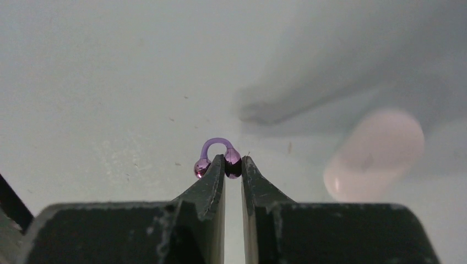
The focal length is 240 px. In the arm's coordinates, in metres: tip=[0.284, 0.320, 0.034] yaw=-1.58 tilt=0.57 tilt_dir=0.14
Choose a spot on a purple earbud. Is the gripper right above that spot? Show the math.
Purple earbud: pixel (232, 157)
Spot straight below the gripper: (237, 147)
Offset right in the image ≈ 0.000 m
Offset up in the image ≈ 0.007 m (as if seen from straight overhead; perspective puts the point's pixel below the landing spot)
Image right, in the arm's axes = (cos(yaw), sin(yaw)) = (cos(-1.58), sin(-1.58)) = (-0.009, -1.000)
Image up, in the arm's axes = (-sin(yaw), cos(yaw)) = (1.000, -0.009)
Move = offset right * image right + offset up * image up = 0.000 * (-0.009, -1.000) + 0.007 * (1.000, -0.009) = (0.007, 0.000) m
Target = tip + move = (0.284, 0.320) + (0.007, 0.000) = (0.291, 0.320) m
Length of the move = sqrt(0.007^2 + 0.000^2) = 0.007 m
Lined up (within 0.02 m)? 0.007 < 0.02, so yes
